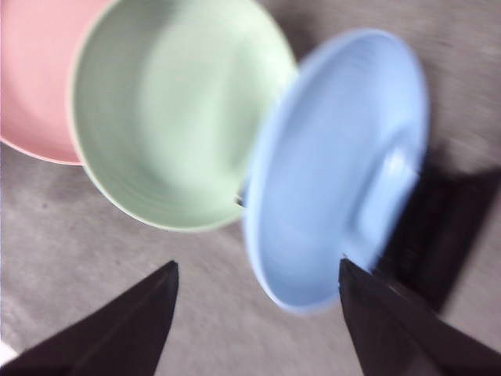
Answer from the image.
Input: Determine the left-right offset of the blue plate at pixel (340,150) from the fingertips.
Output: right by 0.065 metres
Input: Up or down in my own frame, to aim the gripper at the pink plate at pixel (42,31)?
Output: up
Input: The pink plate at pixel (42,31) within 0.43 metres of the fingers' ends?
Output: yes
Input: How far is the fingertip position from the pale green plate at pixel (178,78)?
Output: 0.216 metres
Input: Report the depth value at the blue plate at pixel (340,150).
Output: 0.276 metres
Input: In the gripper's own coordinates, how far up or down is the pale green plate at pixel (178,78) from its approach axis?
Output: up by 0.050 metres
